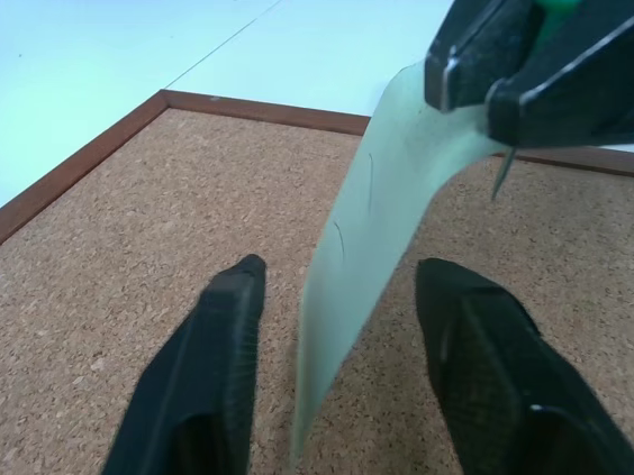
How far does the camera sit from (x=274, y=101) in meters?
0.288

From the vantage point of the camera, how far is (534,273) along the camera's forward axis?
0.531 feet

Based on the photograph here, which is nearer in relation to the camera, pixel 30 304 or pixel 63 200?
pixel 30 304

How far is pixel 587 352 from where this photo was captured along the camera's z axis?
13.7 cm

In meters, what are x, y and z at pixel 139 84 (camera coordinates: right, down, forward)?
(-0.130, -0.112, 0.318)

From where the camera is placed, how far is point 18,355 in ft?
0.461

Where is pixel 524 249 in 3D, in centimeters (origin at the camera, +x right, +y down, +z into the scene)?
(7.9, 0.5, 17.1)

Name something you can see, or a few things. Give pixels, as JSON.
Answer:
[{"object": "green note", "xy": [378, 222]}]

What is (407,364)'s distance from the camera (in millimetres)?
136

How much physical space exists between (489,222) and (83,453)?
16.3 centimetres

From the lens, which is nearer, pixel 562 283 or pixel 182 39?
pixel 562 283

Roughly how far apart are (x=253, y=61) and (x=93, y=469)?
307mm

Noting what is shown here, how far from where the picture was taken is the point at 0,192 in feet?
0.715

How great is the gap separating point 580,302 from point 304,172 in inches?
4.97

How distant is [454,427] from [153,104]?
10.14 inches

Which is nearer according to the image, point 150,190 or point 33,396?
point 33,396

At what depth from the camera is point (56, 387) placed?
0.431 feet

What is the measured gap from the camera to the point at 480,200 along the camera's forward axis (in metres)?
0.194
